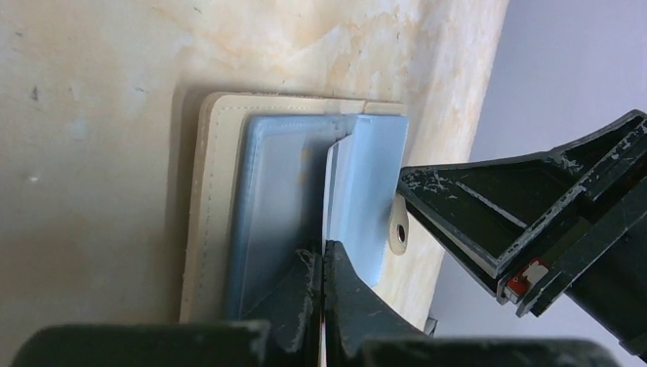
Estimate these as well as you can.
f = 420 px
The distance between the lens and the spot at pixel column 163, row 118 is 9.1 centimeters.
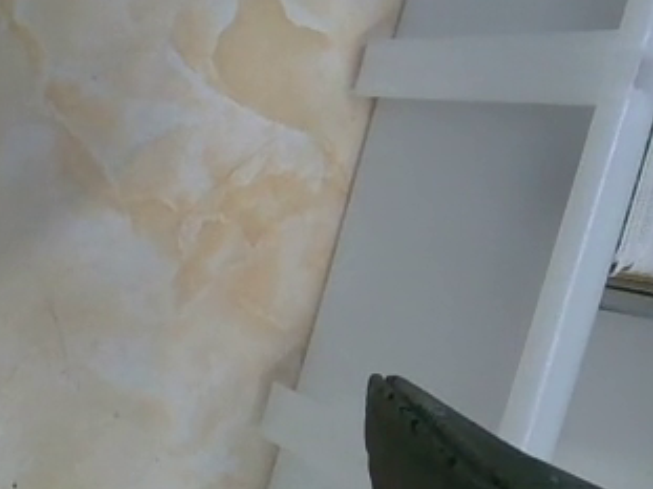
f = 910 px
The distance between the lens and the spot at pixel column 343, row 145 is 24.0 centimeters.
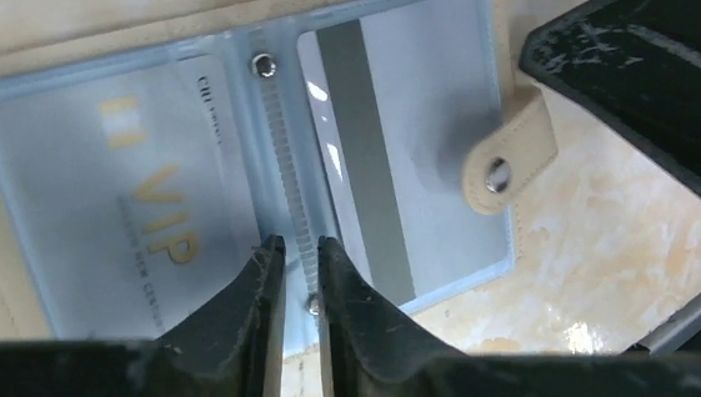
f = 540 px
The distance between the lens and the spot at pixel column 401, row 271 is 17.1 centimeters.
